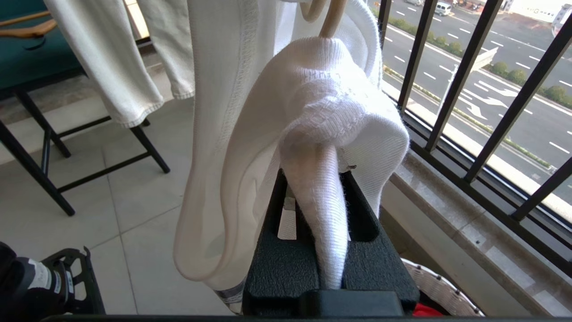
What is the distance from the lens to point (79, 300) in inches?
19.74

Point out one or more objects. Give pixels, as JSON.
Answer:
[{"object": "black-legged stand", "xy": [44, 147]}, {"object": "laundry basket", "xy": [440, 286]}, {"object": "ribbed collar", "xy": [320, 147]}]
